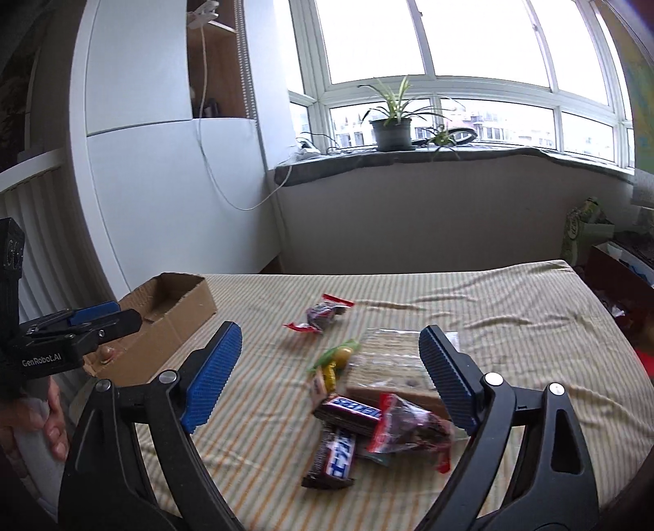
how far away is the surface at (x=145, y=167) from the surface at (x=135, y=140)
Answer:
64 mm
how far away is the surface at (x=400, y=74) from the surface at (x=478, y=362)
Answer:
1531 mm
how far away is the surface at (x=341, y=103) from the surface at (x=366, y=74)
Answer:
246 mm
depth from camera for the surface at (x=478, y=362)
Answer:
218 mm
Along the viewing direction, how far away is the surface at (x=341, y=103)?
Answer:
1304 mm
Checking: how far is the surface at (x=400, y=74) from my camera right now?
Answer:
1143 mm
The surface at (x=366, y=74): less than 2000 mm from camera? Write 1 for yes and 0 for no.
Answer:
1
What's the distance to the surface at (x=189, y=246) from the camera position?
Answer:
534 mm
